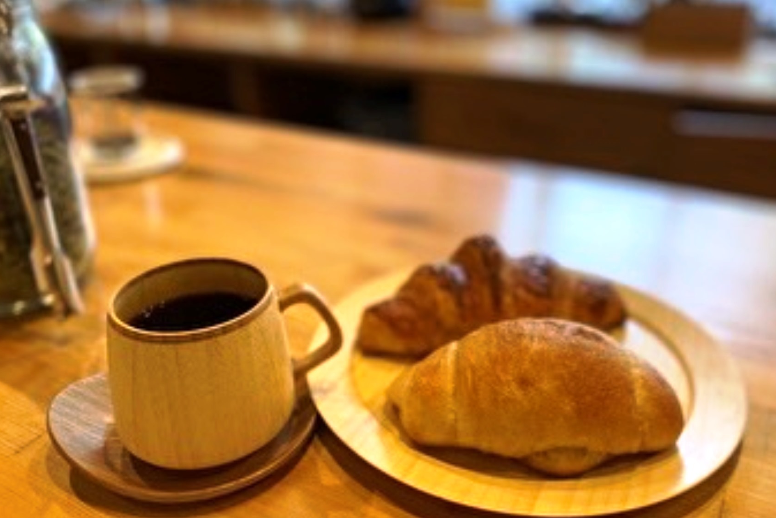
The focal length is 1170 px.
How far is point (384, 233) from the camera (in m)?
0.82
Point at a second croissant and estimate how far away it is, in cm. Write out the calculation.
Pixel: (483, 299)
Endpoints: (361, 317), (608, 282)
Size in pixels = √((608 − 361)² + (317 − 282)²) = 249 px
Actual size ≈ 13.5 cm
Depth = focal length × actual size / size in pixels = 1170 × 13.5 / 249 = 63.4 cm
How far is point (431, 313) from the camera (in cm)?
62.7
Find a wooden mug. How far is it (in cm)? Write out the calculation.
Pixel: (204, 361)
Endpoints: (121, 437), (303, 284)
Size in pixels = √((303 − 121)² + (437 − 284)²) = 238 px
Actual size ≈ 10.7 cm
Depth = focal length × actual size / size in pixels = 1170 × 10.7 / 238 = 52.6 cm
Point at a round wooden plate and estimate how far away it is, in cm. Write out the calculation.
Pixel: (151, 481)
Endpoints: (49, 435), (292, 459)
Size in pixels = √((292 − 49)² + (459 − 435)²) = 244 px
Actual size ≈ 11.6 cm
Depth = focal length × actual size / size in pixels = 1170 × 11.6 / 244 = 55.6 cm
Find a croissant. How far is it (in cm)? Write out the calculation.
Pixel: (539, 396)
Endpoints: (390, 388), (680, 407)
Size in pixels = √((680 − 390)² + (407 − 388)²) = 291 px
Actual size ≈ 13.4 cm
Depth = focal length × actual size / size in pixels = 1170 × 13.4 / 291 = 53.9 cm
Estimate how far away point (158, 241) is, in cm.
80.5
